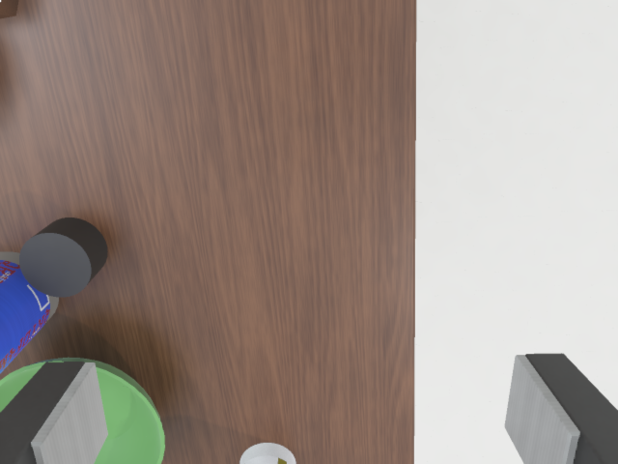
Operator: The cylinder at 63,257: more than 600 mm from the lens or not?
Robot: no
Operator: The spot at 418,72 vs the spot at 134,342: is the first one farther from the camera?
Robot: yes
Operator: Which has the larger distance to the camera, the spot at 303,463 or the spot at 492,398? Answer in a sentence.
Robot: Between the spot at 303,463 and the spot at 492,398, the object deeper in the scene is the spot at 492,398.
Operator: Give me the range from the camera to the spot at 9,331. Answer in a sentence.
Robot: The picture puts the spot at 9,331 at a depth of 323 mm.
